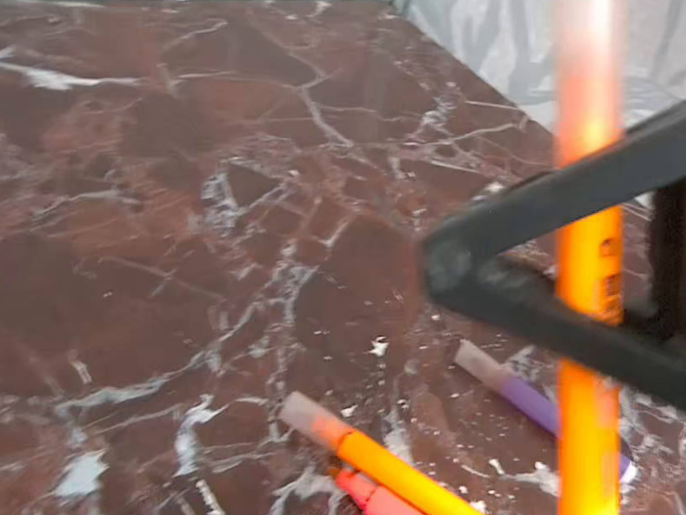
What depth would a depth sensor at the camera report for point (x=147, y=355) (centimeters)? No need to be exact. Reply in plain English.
Maybe 33 cm.
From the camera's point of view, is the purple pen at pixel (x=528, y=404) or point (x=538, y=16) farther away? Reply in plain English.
Point (x=538, y=16) is more distant.
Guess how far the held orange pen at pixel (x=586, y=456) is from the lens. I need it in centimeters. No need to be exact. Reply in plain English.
Roughly 11 cm from the viewpoint.
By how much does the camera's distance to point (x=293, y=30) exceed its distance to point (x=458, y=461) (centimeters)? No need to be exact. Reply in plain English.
Point (x=293, y=30) is 34 cm farther back.
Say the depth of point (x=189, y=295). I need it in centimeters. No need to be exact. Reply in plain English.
Around 36 cm.
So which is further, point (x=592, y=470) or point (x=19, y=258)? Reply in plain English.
Point (x=19, y=258) is deeper.
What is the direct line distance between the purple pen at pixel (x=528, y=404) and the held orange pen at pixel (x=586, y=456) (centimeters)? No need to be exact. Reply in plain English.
About 24 cm.
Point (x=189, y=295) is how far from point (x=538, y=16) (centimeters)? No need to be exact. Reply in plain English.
Around 57 cm.
